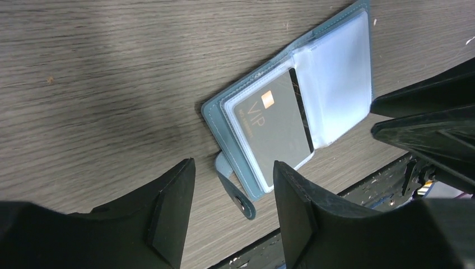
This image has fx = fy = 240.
### is it lined up with the black credit card seen at (x=269, y=113) within 4 centimeters or not
Return a boolean.
true

### is it lined up with the card holder seen at (x=327, y=57) within 4 centimeters or not
Return a boolean.
false

### How far into the scene is the card holder seen at (x=327, y=57), counting from the camera? Report lengths in centimetres.
17.8 centimeters

### how far in front of the tool tip is the black credit card seen at (x=269, y=113), along the approach
Report lengths in centimetres.
4.0 centimeters

